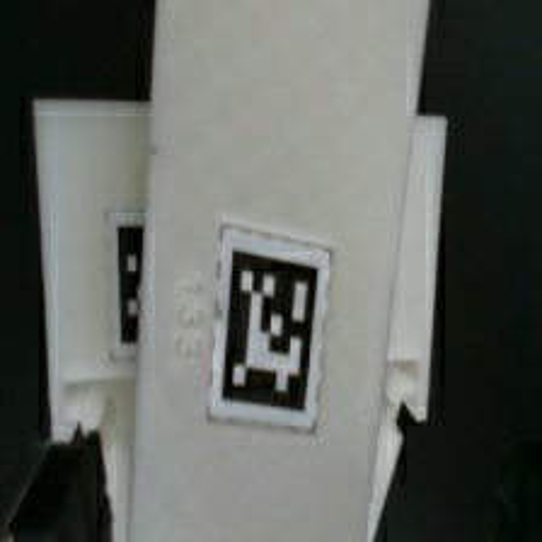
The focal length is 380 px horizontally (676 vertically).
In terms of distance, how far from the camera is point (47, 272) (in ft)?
0.362

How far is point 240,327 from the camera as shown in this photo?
0.086 m

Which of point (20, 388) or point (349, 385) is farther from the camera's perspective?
point (20, 388)

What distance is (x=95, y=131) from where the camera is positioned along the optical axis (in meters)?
0.106

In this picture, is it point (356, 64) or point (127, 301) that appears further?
point (127, 301)

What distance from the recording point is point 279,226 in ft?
0.279

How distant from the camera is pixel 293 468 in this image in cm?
9.2

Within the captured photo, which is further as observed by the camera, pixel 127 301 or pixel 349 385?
pixel 127 301

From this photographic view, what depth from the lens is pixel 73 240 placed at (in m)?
0.110

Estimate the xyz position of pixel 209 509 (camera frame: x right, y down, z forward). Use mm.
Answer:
(-15, 32, 90)

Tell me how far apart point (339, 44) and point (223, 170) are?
0.097 feet

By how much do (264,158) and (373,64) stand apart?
0.088ft

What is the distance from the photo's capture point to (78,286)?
0.365ft

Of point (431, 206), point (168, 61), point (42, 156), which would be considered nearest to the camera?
point (168, 61)

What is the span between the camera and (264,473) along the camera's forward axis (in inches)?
3.58

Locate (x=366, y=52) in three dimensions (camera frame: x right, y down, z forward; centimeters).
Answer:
(2.0, -2.6, 8.4)

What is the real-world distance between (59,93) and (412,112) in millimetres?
97

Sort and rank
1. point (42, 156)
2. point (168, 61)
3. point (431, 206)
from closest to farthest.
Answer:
point (168, 61) → point (42, 156) → point (431, 206)

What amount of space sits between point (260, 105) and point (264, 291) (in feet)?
0.076

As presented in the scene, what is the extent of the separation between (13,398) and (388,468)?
0.124 meters

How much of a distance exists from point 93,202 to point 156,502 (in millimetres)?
52

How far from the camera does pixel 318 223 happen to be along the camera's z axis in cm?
8.7

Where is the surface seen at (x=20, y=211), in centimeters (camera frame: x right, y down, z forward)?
(-7.5, -0.9, 11.4)
